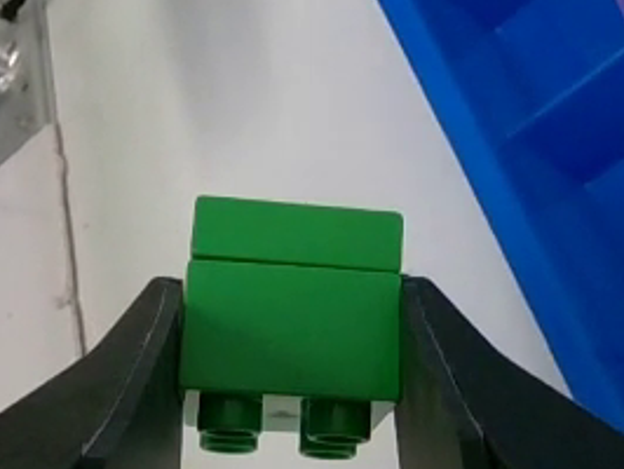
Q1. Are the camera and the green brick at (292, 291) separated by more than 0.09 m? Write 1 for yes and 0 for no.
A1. 1

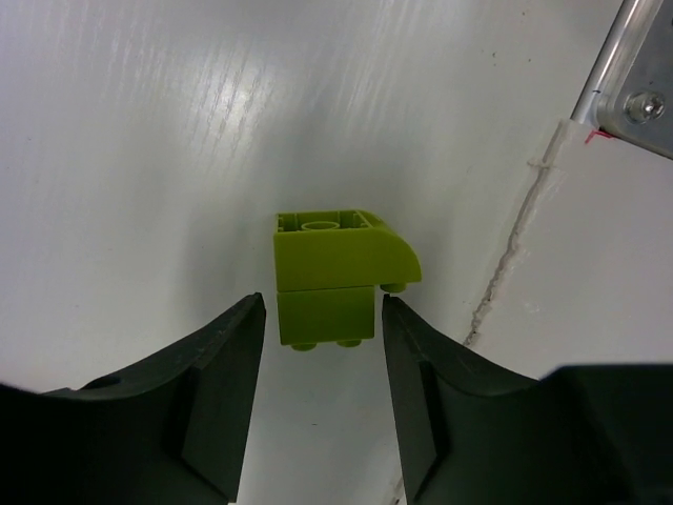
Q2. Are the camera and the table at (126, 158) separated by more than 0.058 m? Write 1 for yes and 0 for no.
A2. 1

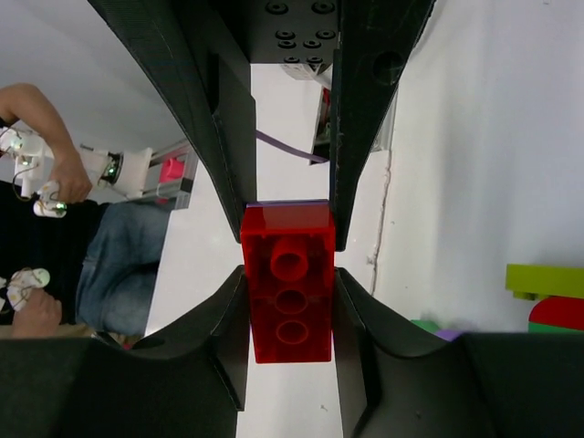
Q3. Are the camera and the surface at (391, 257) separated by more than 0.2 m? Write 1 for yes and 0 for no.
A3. 1

